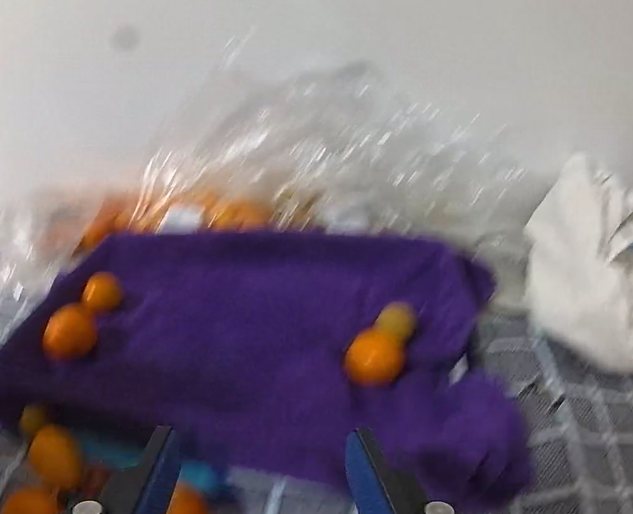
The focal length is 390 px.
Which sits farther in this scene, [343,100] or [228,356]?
[343,100]

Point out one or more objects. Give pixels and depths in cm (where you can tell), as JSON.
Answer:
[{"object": "white towel", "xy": [596, 287]}, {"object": "yellowish fruit", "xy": [396, 321], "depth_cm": 24.7}, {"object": "bigger orange", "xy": [70, 334], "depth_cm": 23.6}, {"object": "purple cloth", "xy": [256, 318], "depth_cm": 28.7}]

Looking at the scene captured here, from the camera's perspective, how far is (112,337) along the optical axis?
0.884 feet

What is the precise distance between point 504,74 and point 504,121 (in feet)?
0.187

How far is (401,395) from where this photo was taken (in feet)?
0.710

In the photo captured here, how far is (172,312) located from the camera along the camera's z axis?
29.7 cm

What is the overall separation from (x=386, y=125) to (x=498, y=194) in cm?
13.7

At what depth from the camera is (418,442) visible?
0.515 feet

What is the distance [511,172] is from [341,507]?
363 mm

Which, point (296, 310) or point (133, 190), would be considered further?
point (133, 190)

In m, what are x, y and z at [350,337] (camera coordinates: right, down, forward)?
(0.023, 0.054, 0.261)

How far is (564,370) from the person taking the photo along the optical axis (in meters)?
0.230

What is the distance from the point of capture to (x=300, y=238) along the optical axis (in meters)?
0.339

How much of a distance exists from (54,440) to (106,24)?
464 mm

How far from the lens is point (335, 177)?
1.311ft

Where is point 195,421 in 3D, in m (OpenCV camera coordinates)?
(-0.058, 0.079, 0.170)

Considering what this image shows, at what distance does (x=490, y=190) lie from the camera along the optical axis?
1.265 ft

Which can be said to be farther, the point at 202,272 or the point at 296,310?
the point at 202,272
